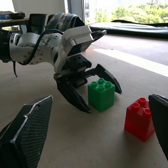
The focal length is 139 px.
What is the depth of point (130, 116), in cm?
17.0
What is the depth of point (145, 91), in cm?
25.8
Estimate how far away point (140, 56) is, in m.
0.42
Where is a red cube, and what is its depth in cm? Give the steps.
Pixel: (140, 119)
Endpoints: (133, 102), (141, 140)
Apparent span = sqrt((141 - 133)^2 + (140 - 102)^2) = 39 px
Real span: about 4.7 cm
Distance from the camera = focal length * real span / apparent span = 139 * 4.7 / 39 = 16.8 cm
